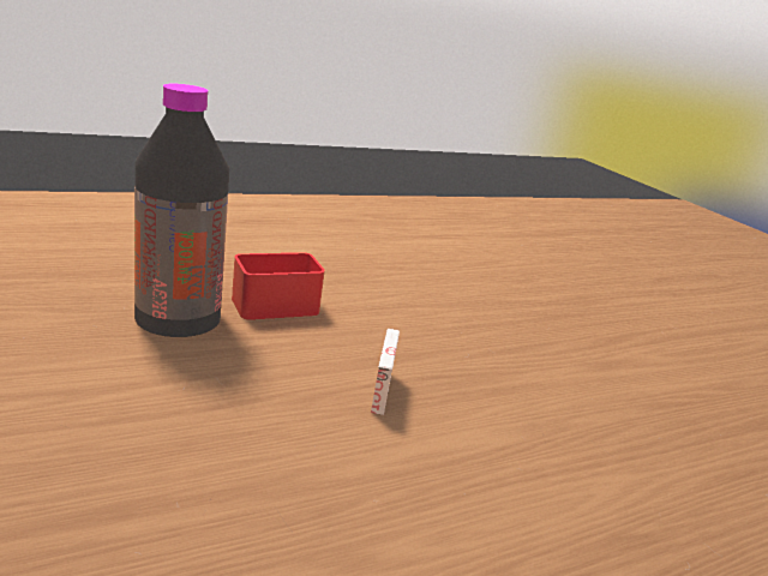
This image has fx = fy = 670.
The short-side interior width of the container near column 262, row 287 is 1.6in.
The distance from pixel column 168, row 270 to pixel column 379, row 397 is 7.1in.
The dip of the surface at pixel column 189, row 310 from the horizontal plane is 90°.
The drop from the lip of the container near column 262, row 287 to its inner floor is 1.5in.
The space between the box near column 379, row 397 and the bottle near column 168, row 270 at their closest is 5.4in.
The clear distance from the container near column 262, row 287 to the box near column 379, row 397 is 3.8in.
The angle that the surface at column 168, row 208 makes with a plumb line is 0°.
